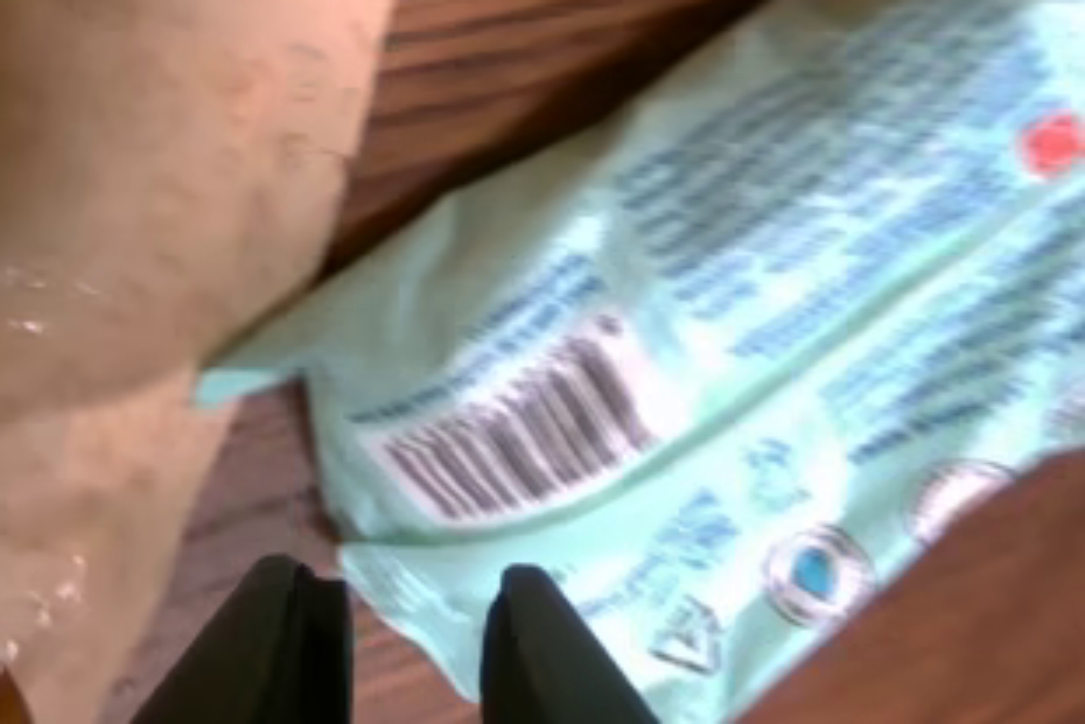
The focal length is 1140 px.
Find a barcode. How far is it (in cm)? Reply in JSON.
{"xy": [544, 442], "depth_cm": 11.1}
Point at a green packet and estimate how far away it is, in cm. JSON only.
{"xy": [729, 341], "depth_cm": 10.8}
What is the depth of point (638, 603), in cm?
13.0
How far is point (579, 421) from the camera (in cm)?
11.0
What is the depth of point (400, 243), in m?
0.115
